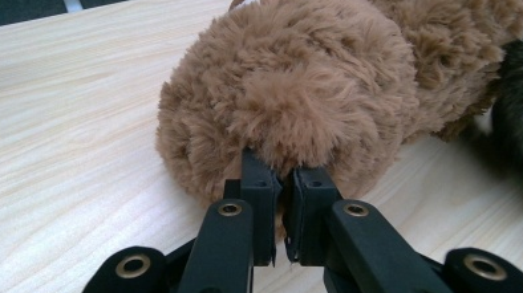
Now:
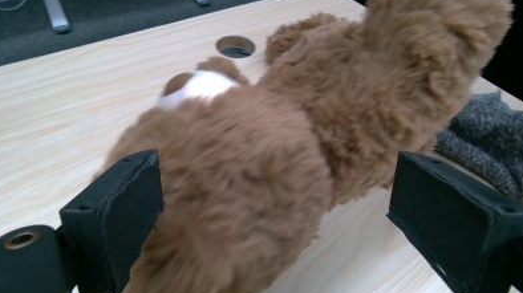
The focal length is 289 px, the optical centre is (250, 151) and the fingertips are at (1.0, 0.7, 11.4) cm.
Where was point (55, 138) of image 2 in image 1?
[99, 85]
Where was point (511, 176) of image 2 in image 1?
out of view
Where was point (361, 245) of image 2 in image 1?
[428, 197]
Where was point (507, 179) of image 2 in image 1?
out of view
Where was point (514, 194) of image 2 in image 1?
out of view
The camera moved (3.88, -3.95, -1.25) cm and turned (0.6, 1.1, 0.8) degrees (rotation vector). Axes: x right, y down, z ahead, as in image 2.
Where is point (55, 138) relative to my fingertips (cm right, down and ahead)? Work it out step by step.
Same point in image 1: (99, 85)
Lens distortion: small
Corrected for the turn = (99, 85) rotated by (-0.6, -1.1, -0.8) degrees = (91, 90)
Parallax in y = 90 - 138 = -48 px
Pixels from centre = 90 - 151 = -61 px
Depth = (focal length · move down - pixels from centre · move ahead) / parallax = (289 · (-3.95) - (-61) · (-1.25)) / (-48) = (-1141.55 - 76.25) / (-48) = -1217.8 / (-48) = 25.4 cm
Right of the camera ≈ -17.4 cm
Down from the camera ≈ -1.2 cm
From the fingertips = (right, down, depth) - fingertips = (-17.4, -1.2, 25.4) - (1.0, 0.7, 11.4) = (-18.4, -1.9, 14.0) cm
Would the fingertips close on that exact spot? no
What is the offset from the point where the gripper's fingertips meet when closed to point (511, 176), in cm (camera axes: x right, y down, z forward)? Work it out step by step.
Same point in image 1: out of view, so can't triangulate
Estimated depth ≈ 25.7 cm
Right of the camera ≈ 23.5 cm
Down from the camera ≈ 2.3 cm
From the fingertips = (right, down, depth) - fingertips = (23.5, 2.3, 25.7) - (1.0, 0.7, 11.4) = (22.5, 1.6, 14.3) cm
Would the fingertips close on that exact spot? no
